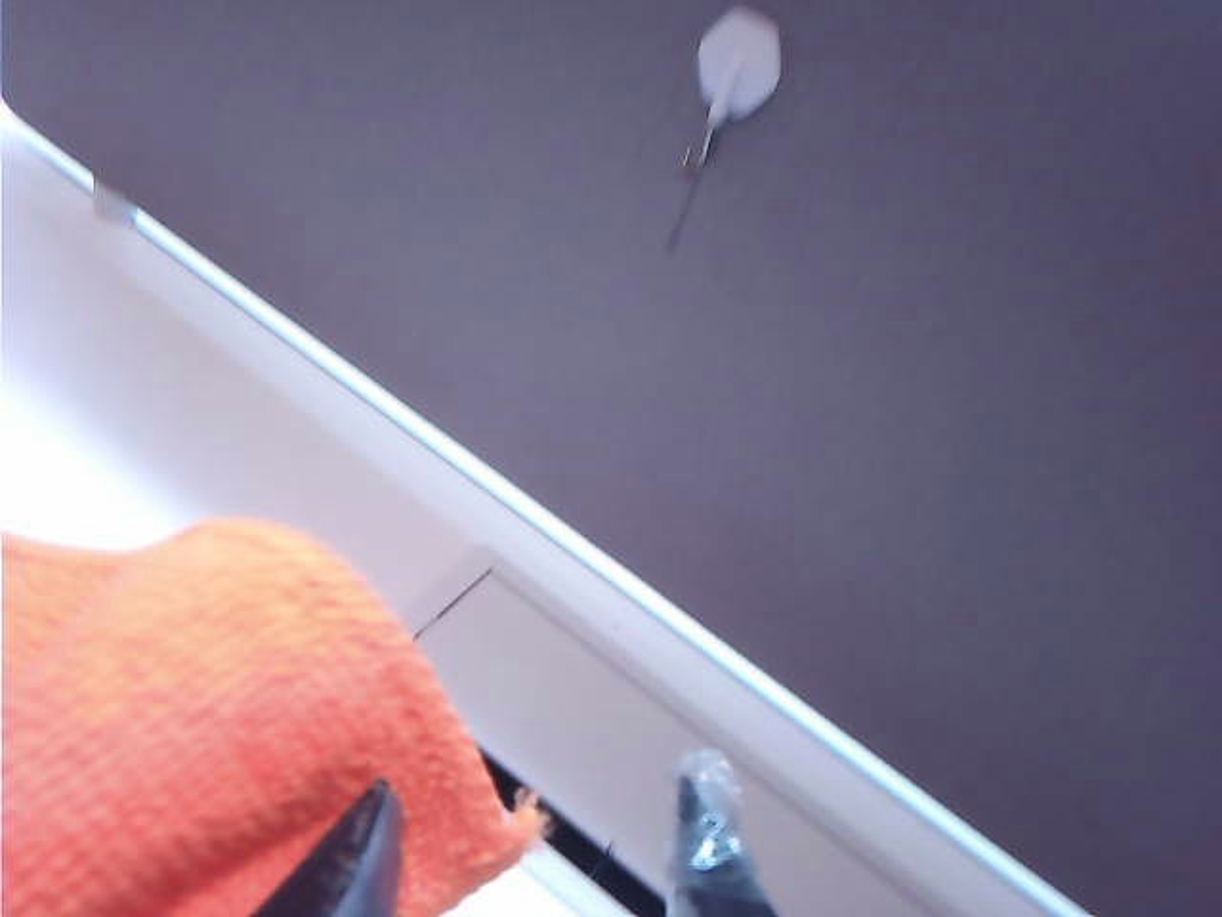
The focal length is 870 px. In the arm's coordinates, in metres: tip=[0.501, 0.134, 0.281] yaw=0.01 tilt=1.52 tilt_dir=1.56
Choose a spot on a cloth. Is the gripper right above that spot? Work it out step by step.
Cloth: at (214, 686)
Where the gripper would land: below the image
Error right in the image: about -0.041 m
Error up in the image: about 0.023 m
Image right, in the arm's axes = (cos(yaw), sin(yaw)) = (cos(0.01), sin(0.01)) = (1.000, 0.010)
Image up, in the arm's axes = (-sin(yaw), cos(yaw)) = (-0.010, 1.000)
Move = error right * image right + error up * image up = -0.041 * (1.000, 0.010) + 0.023 * (-0.010, 1.000) = (-0.041, 0.023) m
New position = tip + move = (0.501, 0.134) + (-0.041, 0.023) = (0.460, 0.157) m
Distance to move = sqrt((-0.041)^2 + 0.023^2) = 0.047 m
Lined up (within 0.02 m)? 0.047 >= 0.02, so no
